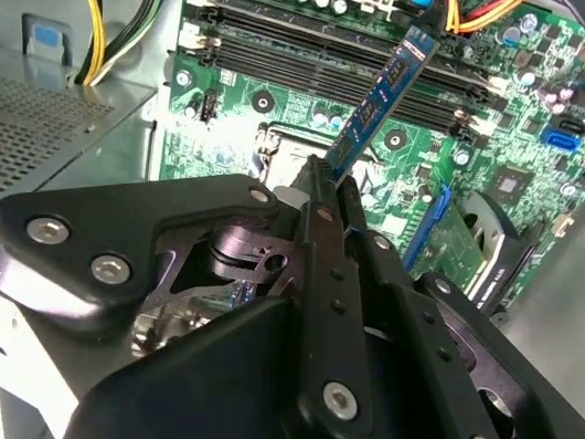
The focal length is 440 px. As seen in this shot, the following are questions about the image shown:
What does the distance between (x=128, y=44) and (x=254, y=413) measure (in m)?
0.20

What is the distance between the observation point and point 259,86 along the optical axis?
0.23m

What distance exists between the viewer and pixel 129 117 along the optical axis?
8.23 inches

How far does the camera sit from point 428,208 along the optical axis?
259mm

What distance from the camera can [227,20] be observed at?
0.678 ft

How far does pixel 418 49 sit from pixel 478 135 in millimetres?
93

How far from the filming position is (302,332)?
77mm

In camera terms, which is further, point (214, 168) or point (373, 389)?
point (214, 168)

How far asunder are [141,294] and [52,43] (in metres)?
0.22

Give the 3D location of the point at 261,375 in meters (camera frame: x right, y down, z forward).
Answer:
(-0.005, 0.026, 0.073)

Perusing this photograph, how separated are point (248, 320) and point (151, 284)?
1.9 cm

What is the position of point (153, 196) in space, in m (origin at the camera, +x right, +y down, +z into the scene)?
(-0.030, -0.005, 0.095)

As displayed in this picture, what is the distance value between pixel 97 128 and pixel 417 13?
0.15 m

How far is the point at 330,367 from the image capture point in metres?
0.07

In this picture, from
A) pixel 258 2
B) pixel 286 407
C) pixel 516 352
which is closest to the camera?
pixel 286 407

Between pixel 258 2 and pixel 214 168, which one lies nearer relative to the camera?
pixel 258 2

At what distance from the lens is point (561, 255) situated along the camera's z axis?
26.5cm

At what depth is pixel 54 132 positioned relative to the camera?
0.574ft

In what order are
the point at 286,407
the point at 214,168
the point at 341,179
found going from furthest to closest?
1. the point at 214,168
2. the point at 341,179
3. the point at 286,407

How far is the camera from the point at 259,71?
22.3 centimetres

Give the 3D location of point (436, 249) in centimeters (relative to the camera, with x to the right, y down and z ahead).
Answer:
(8.0, 1.6, 24.2)

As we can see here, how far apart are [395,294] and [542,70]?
17.8cm
